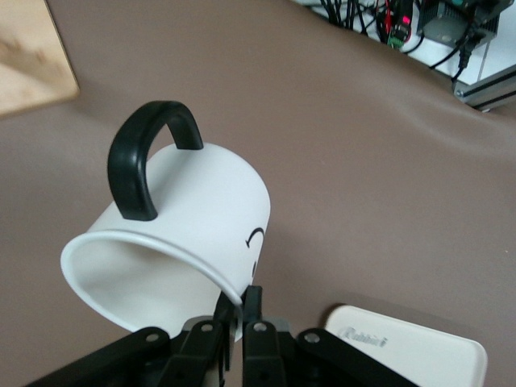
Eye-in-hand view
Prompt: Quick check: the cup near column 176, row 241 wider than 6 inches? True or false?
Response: false

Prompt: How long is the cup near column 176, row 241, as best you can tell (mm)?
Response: around 114 millimeters

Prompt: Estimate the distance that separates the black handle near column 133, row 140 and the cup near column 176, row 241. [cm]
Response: around 4.2 centimeters

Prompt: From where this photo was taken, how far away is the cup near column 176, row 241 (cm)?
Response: around 12.3 centimeters

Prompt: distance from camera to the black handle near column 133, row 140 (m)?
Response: around 0.117 meters

